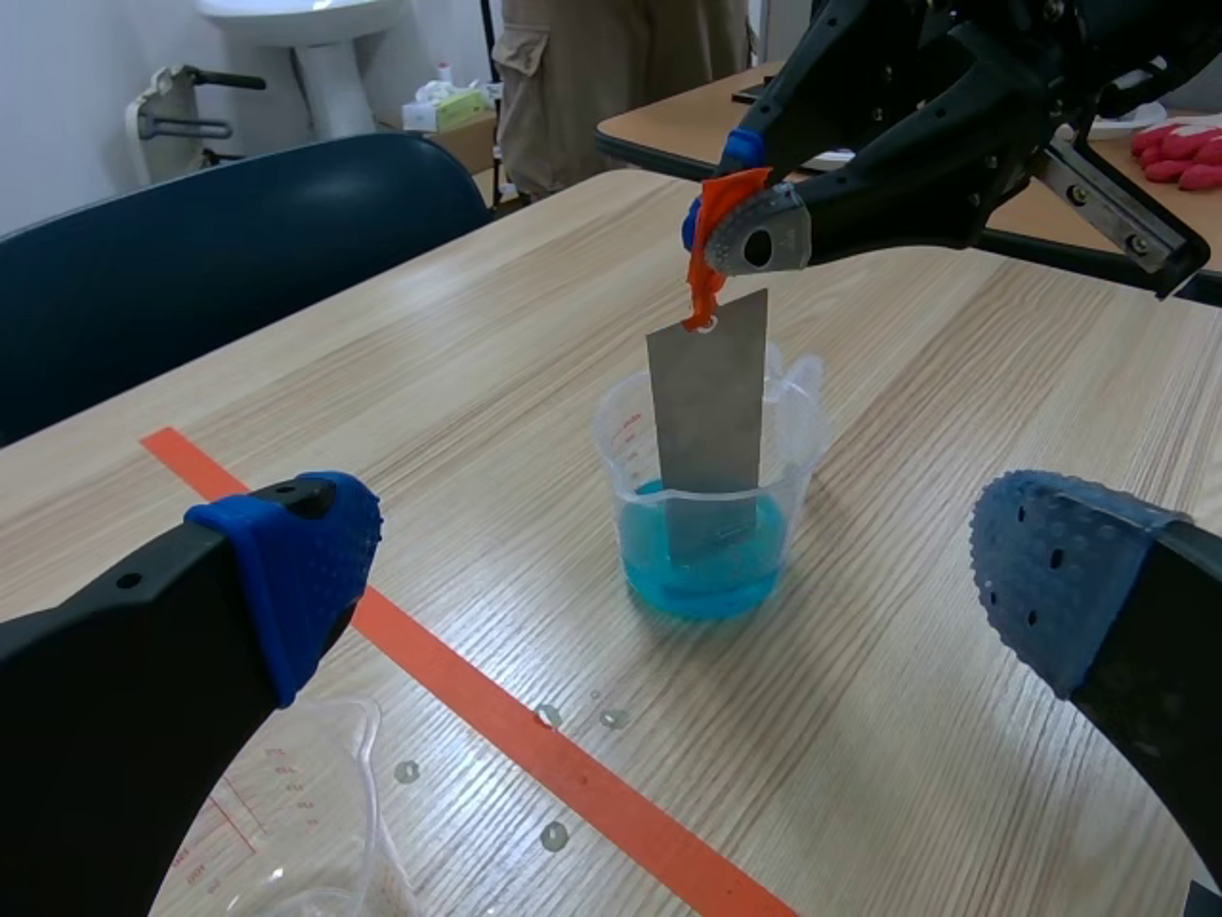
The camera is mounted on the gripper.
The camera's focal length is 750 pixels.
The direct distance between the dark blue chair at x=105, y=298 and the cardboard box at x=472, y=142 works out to 71.7 inches.
